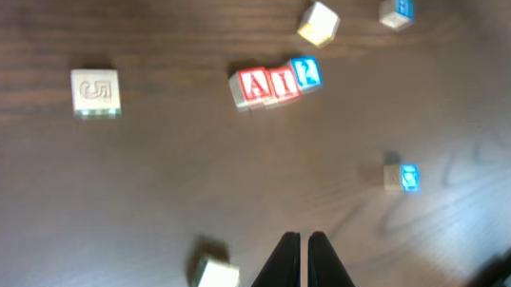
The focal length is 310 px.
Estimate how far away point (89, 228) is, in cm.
24.7
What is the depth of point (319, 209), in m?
0.35
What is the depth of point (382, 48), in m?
0.43
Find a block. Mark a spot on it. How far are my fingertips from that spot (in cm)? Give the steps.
Where the fingertips would meet: pixel (299, 247), depth ≈ 9.5 cm
Block: pixel (95, 90), depth ≈ 23.2 cm
Forward = object depth - fingertip depth = 23.2 - 9.5 = 13.7 cm
Right of the fingertips ≈ -15.6 cm
Down from the fingertips ≈ -7.0 cm
Total distance = sqrt(forward^2 + right^2 + down^2) = sqrt(13.7^2 + (-15.6)^2 + (-7.0)^2) = 21.9 cm
